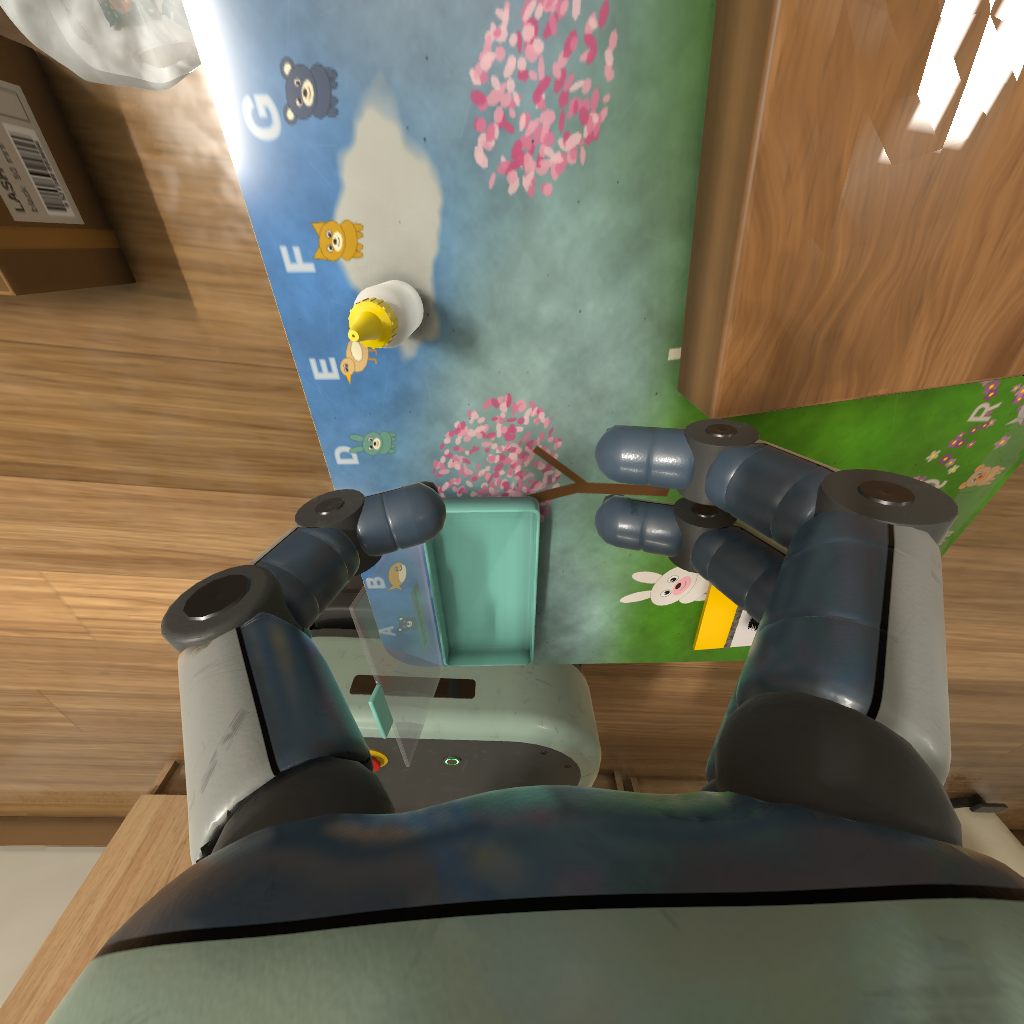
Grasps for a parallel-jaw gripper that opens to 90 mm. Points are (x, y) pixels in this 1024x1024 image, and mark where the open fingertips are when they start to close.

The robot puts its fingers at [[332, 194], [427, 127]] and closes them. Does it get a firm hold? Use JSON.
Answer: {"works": false, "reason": "misses"}

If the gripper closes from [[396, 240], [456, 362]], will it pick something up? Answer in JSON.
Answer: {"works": false, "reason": "slips"}

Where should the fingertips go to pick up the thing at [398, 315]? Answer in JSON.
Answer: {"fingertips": [[344, 342], [421, 292]]}

